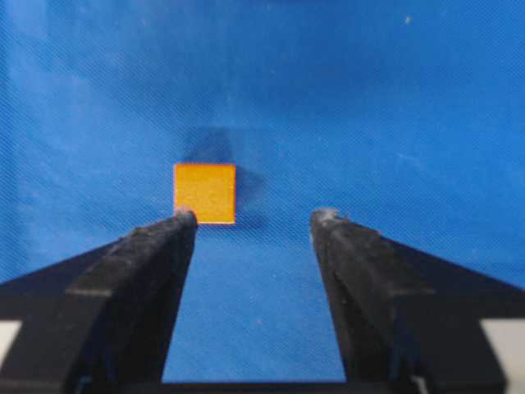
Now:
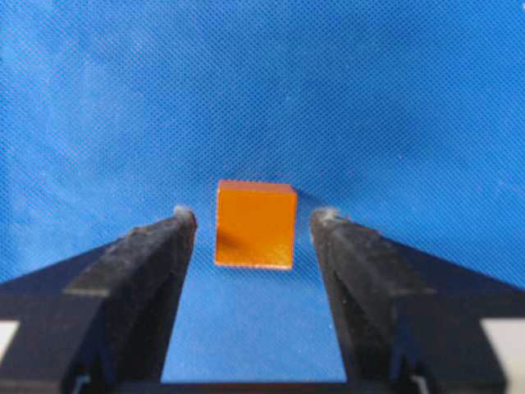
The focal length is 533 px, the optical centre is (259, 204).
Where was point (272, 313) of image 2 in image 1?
[227, 267]
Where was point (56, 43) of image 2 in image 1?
[50, 63]
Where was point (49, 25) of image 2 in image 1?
[44, 50]
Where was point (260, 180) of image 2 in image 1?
[211, 161]
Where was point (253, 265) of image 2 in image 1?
[203, 221]
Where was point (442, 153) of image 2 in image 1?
[353, 133]
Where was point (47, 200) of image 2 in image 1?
[46, 185]
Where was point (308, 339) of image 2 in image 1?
[257, 288]
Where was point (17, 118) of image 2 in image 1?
[21, 122]
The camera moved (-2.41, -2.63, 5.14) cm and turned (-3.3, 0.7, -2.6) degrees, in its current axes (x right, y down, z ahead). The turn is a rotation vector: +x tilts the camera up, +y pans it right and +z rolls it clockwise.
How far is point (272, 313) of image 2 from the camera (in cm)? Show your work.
Match in image 1: (227, 267)
Lens distortion: small
Corrected for the turn = (227, 267) rotated by (3.3, -0.7, 2.6) degrees = (219, 234)
Disparity in y = 234 - 313 = -79 px
Pixels from centre = 234 - 204 = 30 px
Depth = (focal length · move down - pixels from centre · move ahead) / disparity = (533 · (-2.63) - 30 · 5.14) / (-79) = (-1401.79 - 154.2) / (-79) = -1555.99 / (-79) = 19.7 cm
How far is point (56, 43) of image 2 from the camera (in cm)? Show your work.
Match in image 1: (50, 63)
Lens distortion: small
Corrected for the turn = (50, 63) rotated by (3.3, -0.7, 2.6) degrees = (46, 19)
Disparity in y = 19 - 43 = -24 px
Pixels from centre = 19 - 204 = -185 px
Depth = (focal length · move down - pixels from centre · move ahead) / disparity = (533 · (-2.63) - (-185) · 5.14) / (-24) = (-1401.79 - (-950.9)) / (-24) = -450.89 / (-24) = 18.8 cm
